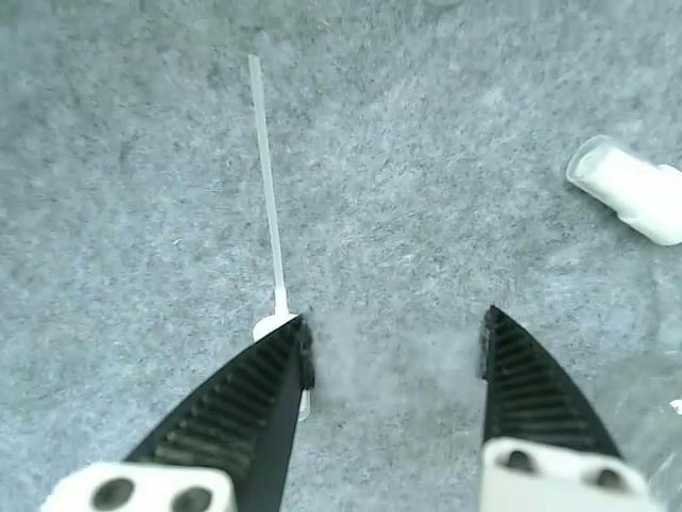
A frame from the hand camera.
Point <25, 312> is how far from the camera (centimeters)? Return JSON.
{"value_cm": 20.7}
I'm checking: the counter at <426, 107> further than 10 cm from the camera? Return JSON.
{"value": true}
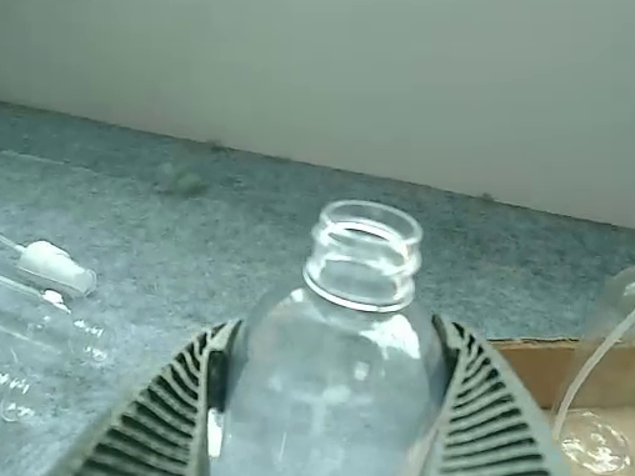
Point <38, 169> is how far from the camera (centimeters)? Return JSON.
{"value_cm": 45.6}
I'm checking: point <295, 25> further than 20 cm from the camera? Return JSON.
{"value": true}
